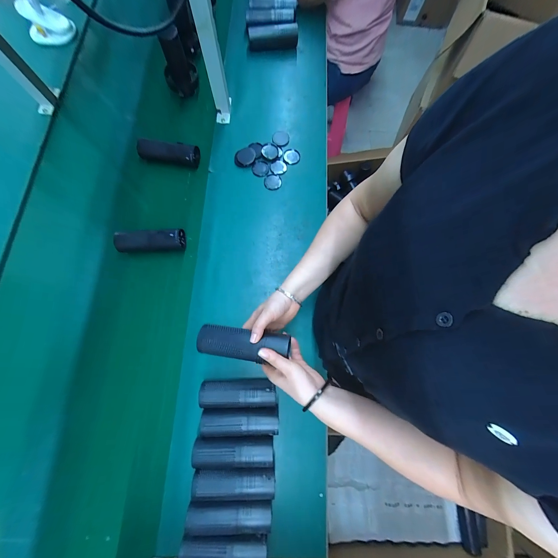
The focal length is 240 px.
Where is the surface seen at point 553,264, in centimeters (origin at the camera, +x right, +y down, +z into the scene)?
(16.4, -0.8, 14.3)

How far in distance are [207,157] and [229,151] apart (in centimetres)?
23.1

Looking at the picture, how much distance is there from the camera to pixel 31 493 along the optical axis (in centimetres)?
50.5

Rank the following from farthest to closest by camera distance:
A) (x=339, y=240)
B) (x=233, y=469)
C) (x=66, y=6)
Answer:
1. (x=66, y=6)
2. (x=233, y=469)
3. (x=339, y=240)

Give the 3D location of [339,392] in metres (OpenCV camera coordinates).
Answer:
(0.093, 0.176, 0.371)

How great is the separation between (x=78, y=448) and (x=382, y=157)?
143.2cm

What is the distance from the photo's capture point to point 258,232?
0.65 metres

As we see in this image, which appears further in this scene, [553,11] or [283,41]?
[553,11]

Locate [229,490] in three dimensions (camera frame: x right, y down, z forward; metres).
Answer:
(-0.098, 0.415, 0.470)

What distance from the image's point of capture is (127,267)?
0.60m

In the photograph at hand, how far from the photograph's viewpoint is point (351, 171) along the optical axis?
112.7 cm

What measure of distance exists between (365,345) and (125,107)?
126.8cm

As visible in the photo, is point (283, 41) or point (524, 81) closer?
point (524, 81)

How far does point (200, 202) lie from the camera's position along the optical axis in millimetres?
1318

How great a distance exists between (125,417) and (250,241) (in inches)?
21.08

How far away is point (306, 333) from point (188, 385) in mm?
324

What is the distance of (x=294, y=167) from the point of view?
69.9 cm

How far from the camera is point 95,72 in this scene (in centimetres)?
87.4

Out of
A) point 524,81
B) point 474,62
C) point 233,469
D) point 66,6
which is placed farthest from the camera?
point 474,62

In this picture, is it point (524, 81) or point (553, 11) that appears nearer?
point (524, 81)

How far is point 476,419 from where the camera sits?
172mm

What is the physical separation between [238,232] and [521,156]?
581mm

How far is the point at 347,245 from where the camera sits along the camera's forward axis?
42.0cm
